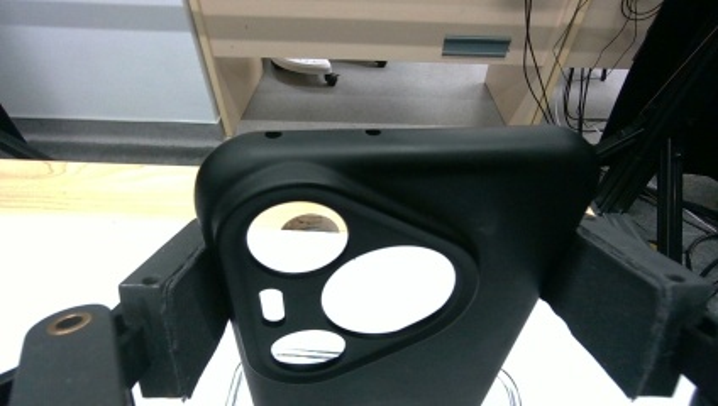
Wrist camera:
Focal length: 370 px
1. Which has more distance from the camera: the black phone case at pixel (508, 220) or point (283, 222)?
Point (283, 222)
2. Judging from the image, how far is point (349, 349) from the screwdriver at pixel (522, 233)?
Not visible
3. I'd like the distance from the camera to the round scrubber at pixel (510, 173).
No round scrubber in view
